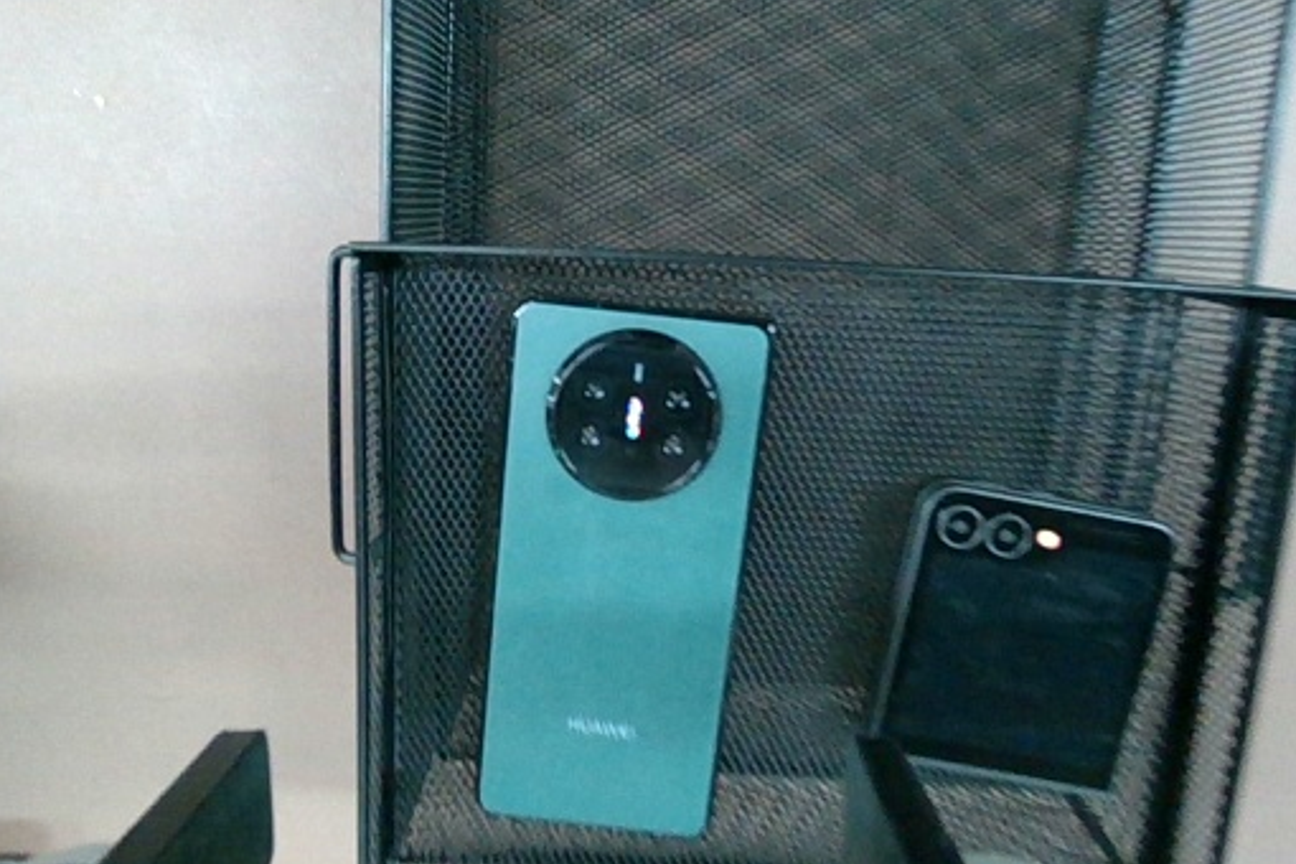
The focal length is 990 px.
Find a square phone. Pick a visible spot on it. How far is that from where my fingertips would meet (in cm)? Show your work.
Where the fingertips would meet: at (566, 760), depth ≈ 16.4 cm
Square phone: at (1022, 634), depth ≈ 27.4 cm
Forward = object depth − fingertip depth = 27.4 − 16.4 = 11.0 cm
Right of the fingertips ≈ 12.0 cm
Down from the fingertips ≈ 0.5 cm
Straight-line distance = √(forward² + right² + down²) = √(11.0² + 12.0² + 0.5²) = 16.3 cm
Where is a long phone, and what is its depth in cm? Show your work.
Location: (626, 567)
Edge pixels: (591, 823), (645, 312)
Span in pixels = √((645 − 591)² + (823 − 312)²) = 514 px
Physical span ≈ 15.1 cm
Distance from the camera = focal length × physical span / span in pixels = 990 × 15.1 / 514 = 29.1 cm
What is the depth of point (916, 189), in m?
0.390
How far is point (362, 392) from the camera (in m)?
0.260
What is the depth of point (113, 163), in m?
0.393
